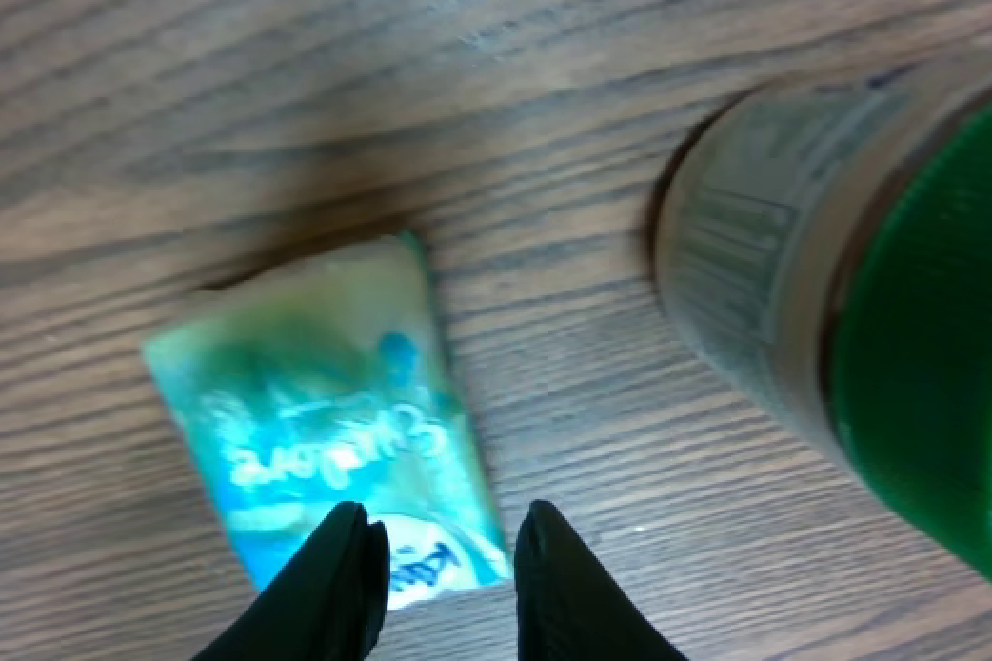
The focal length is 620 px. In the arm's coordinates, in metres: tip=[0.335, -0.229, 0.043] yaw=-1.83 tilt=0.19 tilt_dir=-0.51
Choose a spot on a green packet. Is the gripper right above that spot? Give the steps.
Green packet: pixel (301, 368)
Spot straight below the gripper: (417, 459)
Offset right in the picture: about -0.020 m
Offset up in the picture: about 0.018 m
Picture right, in the arm's axes = (cos(yaw), sin(yaw)) = (cos(-1.83), sin(-1.83)) = (-0.256, -0.967)
Picture up, in the arm's axes = (-sin(yaw), cos(yaw)) = (0.967, -0.256)
Move = offset right * picture right + offset up * picture up = -0.020 * (-0.256, -0.967) + 0.018 * (0.967, -0.256) = (0.023, 0.015) m
Goal = tip + move = (0.335, -0.229) + (0.023, 0.015) = (0.358, -0.214) m
Length of the move = sqrt(0.023^2 + 0.015^2) = 0.027 m
Lined up (within 0.02 m)? 0.027 >= 0.02, so no
